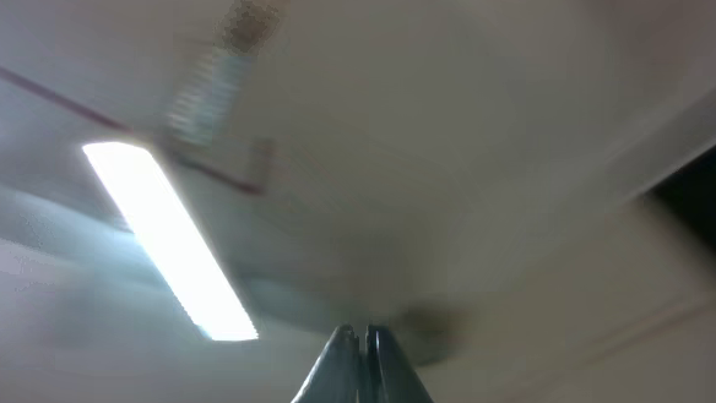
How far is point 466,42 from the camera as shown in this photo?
1205 mm

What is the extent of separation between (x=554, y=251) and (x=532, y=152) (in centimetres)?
59.1

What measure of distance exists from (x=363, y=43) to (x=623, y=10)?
28.77 inches

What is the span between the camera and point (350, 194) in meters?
1.755

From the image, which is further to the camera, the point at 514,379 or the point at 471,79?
the point at 514,379

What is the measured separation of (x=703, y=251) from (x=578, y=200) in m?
0.486

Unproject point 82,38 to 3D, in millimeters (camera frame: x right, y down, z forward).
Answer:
(-771, -457, 1112)

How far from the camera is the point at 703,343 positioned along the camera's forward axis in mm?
1416

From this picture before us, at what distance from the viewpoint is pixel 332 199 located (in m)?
1.779

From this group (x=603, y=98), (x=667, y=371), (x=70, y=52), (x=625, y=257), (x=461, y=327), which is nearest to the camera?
(x=70, y=52)

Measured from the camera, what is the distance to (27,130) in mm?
1247

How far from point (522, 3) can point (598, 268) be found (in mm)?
1232

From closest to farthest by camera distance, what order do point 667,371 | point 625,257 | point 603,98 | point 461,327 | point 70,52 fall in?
point 70,52, point 603,98, point 667,371, point 625,257, point 461,327

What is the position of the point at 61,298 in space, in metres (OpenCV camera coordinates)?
(-1.130, 0.370, 1.528)

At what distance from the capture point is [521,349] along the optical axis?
5.874ft

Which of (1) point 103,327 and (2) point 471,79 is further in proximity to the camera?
(1) point 103,327

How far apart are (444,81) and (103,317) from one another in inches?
62.00

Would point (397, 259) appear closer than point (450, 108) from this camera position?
No

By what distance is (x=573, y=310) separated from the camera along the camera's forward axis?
172.6cm

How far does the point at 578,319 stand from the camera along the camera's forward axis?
170.3 cm

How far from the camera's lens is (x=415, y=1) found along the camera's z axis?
43.83 inches

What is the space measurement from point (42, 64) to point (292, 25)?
73.4 centimetres

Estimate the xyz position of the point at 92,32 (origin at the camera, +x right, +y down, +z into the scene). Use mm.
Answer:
(-739, -471, 1104)
